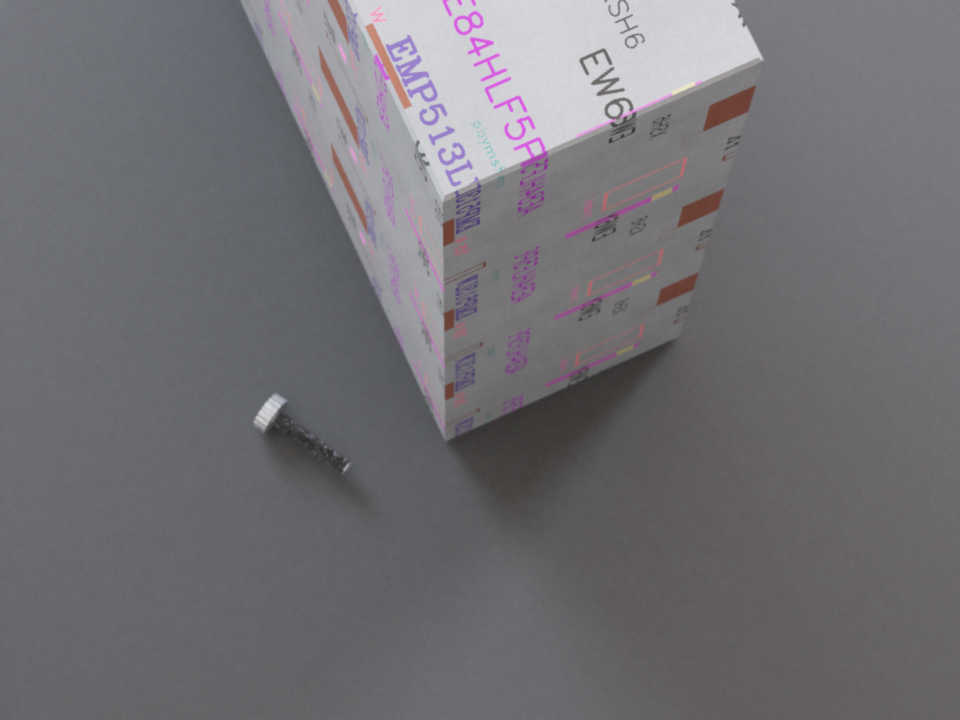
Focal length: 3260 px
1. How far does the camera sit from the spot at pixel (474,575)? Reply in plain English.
About 78.5 cm.
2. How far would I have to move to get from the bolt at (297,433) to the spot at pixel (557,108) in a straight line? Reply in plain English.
I'd say 22.5 cm.
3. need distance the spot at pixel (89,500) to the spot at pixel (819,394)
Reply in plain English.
17.9 cm
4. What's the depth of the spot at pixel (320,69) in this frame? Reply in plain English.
Roughly 68.8 cm from the viewpoint.
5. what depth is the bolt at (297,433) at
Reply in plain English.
Roughly 78.5 cm.
